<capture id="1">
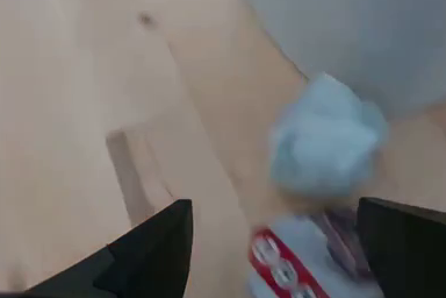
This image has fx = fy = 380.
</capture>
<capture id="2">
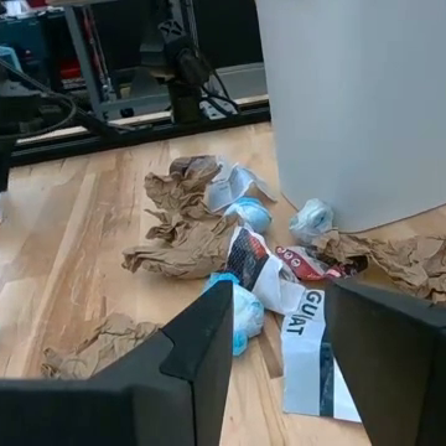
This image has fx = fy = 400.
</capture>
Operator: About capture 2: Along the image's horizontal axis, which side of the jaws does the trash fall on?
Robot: left
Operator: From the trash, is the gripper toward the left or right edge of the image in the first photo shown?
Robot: left
